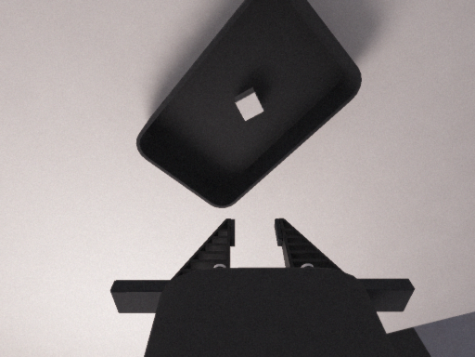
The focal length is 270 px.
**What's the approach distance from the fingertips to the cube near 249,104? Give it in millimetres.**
~193 millimetres

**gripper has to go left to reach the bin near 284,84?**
no

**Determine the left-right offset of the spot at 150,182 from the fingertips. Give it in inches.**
left by 5.3 inches

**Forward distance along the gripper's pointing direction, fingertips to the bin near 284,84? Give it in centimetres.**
~22.0 centimetres

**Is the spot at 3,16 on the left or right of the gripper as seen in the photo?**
left

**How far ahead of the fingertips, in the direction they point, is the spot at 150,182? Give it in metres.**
~0.215 metres

